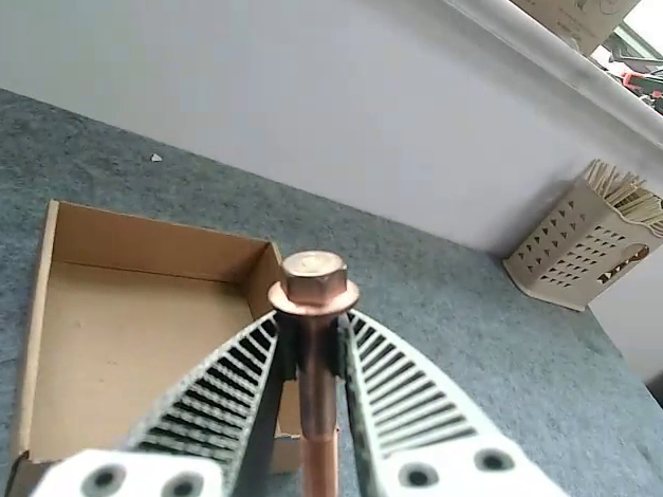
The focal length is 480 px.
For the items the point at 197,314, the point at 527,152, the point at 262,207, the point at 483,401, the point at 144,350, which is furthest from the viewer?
the point at 527,152

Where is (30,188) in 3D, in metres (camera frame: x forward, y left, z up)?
(0.342, 0.215, 0.043)

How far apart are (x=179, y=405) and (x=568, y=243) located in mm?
614

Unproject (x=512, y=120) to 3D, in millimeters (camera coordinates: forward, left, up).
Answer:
(536, -203, 144)

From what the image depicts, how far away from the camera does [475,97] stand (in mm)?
506

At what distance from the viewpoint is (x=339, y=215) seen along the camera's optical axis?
0.55 m

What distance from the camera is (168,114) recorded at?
0.45m

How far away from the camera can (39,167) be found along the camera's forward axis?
36.1 centimetres

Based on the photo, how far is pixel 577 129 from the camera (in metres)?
0.57

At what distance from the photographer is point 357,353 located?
0.359ft

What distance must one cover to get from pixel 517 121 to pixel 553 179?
0.12m

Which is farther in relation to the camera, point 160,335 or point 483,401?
point 483,401

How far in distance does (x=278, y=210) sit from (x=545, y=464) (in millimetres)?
338

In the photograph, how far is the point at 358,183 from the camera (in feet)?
1.81

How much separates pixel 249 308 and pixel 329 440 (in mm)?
234

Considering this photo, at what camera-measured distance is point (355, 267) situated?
0.49 meters

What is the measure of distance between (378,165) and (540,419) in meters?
0.31

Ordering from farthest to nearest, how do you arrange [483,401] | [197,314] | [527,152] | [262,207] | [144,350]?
[527,152], [262,207], [483,401], [197,314], [144,350]

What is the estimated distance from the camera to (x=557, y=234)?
2.044 feet

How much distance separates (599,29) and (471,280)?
307 millimetres

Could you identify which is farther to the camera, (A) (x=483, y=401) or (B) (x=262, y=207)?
(B) (x=262, y=207)

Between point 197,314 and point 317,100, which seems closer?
point 197,314

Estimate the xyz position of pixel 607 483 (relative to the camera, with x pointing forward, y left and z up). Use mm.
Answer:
(447, -258, -220)
